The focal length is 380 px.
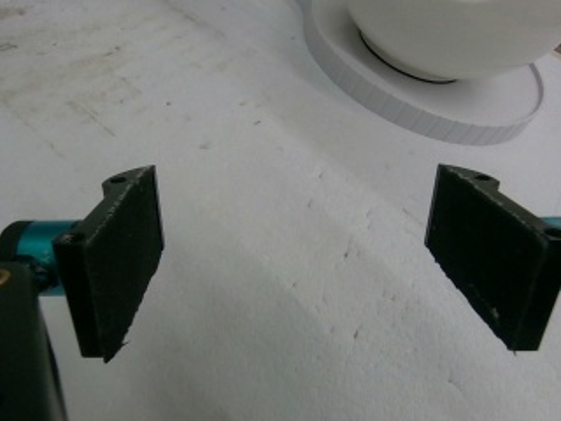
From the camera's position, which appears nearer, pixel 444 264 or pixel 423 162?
pixel 444 264

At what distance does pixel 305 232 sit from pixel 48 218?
9.8cm

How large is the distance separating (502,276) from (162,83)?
6.67 inches

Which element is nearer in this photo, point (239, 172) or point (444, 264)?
point (444, 264)

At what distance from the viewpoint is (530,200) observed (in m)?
0.21

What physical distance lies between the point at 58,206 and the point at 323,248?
103mm

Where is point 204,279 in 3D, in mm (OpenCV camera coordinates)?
(-28, 25, 137)

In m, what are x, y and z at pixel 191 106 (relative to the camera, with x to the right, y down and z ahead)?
(-0.043, -0.051, 0.184)

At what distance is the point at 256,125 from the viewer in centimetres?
19.0

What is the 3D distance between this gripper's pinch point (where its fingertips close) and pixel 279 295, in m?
0.04

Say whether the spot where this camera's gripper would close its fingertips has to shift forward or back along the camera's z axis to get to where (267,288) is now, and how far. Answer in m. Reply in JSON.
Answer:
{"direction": "forward", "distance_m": 0.029}

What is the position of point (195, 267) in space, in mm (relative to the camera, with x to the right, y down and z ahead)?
(-31, 21, 138)

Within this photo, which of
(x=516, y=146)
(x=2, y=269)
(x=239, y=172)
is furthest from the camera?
(x=516, y=146)

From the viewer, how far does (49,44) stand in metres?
0.18

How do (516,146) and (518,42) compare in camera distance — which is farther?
(516,146)

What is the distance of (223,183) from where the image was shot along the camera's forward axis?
163mm

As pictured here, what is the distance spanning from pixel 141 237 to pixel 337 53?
6.98 inches

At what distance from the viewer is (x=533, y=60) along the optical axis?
0.676ft

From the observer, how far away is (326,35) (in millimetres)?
229

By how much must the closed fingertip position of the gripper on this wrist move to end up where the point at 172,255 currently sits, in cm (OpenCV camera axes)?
(-4.4, 1.0, 2.6)

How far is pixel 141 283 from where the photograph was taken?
0.09 m

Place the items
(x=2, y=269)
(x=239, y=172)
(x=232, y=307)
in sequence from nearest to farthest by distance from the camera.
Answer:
(x=2, y=269), (x=232, y=307), (x=239, y=172)

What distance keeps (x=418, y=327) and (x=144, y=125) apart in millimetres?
143

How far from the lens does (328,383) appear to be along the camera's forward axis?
0.419ft

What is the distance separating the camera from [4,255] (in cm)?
7.6

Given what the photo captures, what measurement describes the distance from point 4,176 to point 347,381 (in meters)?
0.14

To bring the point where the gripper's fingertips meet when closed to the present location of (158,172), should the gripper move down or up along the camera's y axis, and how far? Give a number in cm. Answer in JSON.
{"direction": "up", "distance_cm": 2.2}
